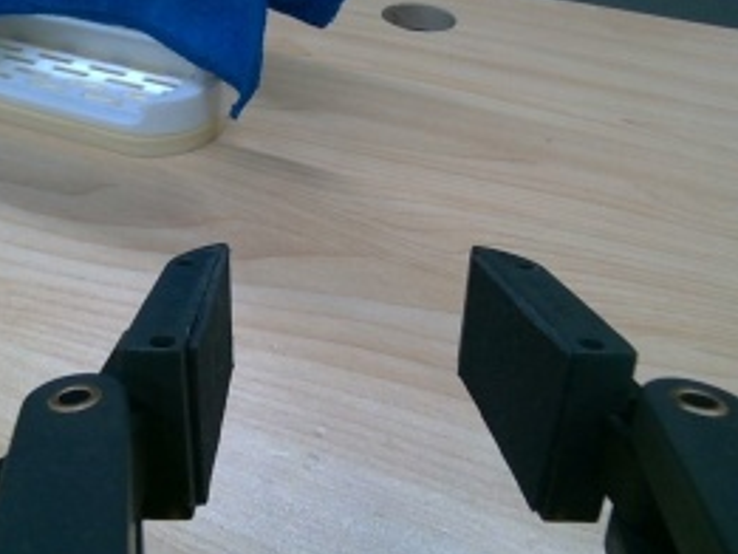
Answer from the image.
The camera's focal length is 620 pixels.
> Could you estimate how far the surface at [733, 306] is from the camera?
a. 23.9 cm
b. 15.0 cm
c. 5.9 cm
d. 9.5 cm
a
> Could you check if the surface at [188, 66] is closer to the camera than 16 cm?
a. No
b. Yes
a
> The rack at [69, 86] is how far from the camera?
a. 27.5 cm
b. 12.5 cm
a
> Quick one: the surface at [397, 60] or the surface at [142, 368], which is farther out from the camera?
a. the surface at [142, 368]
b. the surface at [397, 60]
b
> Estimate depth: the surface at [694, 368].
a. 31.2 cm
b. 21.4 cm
b
